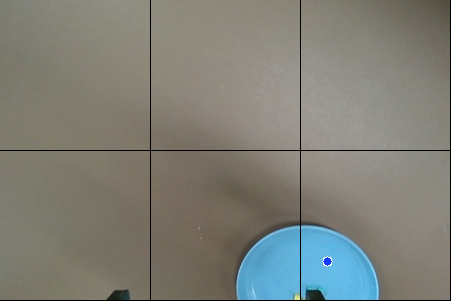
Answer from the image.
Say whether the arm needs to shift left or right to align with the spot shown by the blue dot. Right
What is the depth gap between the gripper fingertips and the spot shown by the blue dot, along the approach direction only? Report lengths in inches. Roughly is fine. 10 inches
